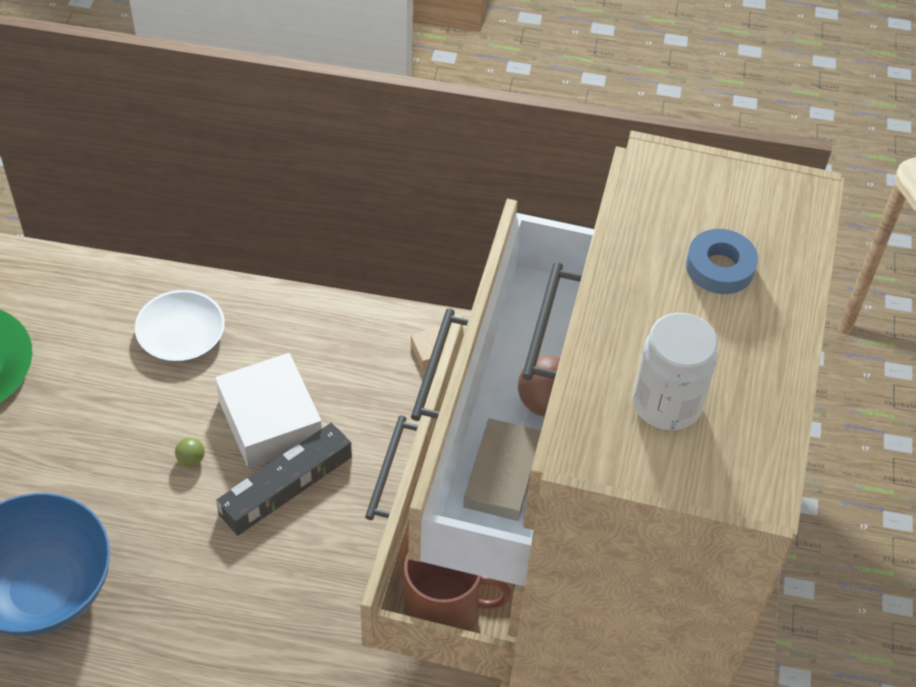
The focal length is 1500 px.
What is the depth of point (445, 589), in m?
1.764
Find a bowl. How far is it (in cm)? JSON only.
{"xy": [179, 325], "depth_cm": 214.4}
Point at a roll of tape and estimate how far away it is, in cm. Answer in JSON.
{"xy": [717, 274], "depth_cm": 144.7}
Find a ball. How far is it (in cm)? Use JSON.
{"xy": [189, 452], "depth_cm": 197.8}
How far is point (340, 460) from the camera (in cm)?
200.8
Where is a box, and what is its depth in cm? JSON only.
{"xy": [502, 469], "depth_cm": 157.2}
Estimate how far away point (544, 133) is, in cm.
224.7
